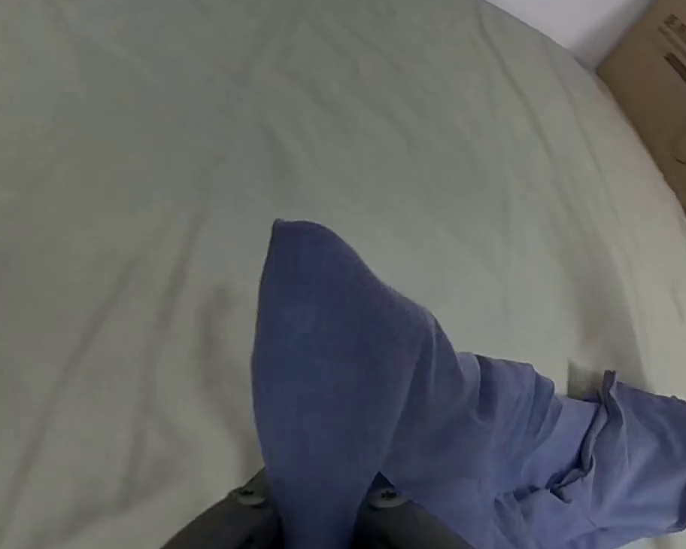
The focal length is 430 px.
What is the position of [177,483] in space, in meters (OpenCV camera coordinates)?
(-0.081, 0.104, 0.185)

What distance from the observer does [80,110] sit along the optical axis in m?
0.27

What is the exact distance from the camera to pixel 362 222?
12.68 inches

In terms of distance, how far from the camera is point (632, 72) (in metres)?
0.93

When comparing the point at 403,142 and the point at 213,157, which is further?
the point at 403,142

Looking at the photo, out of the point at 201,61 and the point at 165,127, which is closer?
the point at 165,127

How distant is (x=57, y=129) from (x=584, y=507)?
18.59 inches

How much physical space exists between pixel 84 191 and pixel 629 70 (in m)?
1.32

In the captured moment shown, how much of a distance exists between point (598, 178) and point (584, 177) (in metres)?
0.05

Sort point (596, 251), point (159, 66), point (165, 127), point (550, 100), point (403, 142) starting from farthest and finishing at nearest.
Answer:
point (550, 100) → point (596, 251) → point (403, 142) → point (159, 66) → point (165, 127)

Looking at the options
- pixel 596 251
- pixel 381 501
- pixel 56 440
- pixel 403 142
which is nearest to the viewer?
pixel 381 501

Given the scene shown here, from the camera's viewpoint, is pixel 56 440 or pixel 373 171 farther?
pixel 373 171

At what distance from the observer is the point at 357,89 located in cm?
41.7

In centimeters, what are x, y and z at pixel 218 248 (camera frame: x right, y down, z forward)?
(-7.9, -1.7, 26.3)

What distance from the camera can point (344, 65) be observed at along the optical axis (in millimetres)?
434

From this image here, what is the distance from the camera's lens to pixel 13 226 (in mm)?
211

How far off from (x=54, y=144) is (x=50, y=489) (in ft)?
0.75

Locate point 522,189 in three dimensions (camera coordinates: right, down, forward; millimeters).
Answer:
(201, -96, 446)

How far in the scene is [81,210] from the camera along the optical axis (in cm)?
23.6

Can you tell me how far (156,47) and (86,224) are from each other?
21.3 centimetres

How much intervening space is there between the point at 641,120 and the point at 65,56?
121.5cm

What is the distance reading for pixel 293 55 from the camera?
0.41 meters

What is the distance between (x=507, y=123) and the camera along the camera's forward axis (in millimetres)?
522
